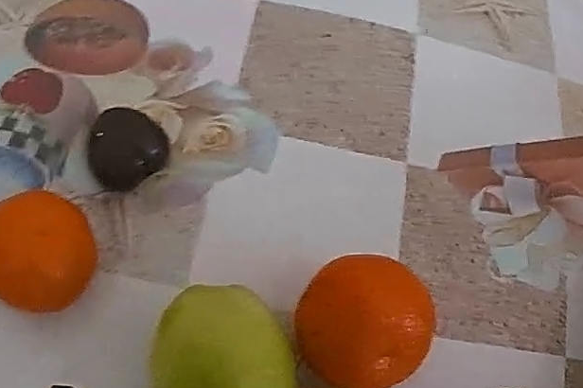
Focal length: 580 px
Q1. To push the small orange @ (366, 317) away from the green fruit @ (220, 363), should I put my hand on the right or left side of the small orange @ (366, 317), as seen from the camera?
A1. left

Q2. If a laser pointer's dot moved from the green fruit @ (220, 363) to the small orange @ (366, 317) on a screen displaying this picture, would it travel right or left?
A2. right

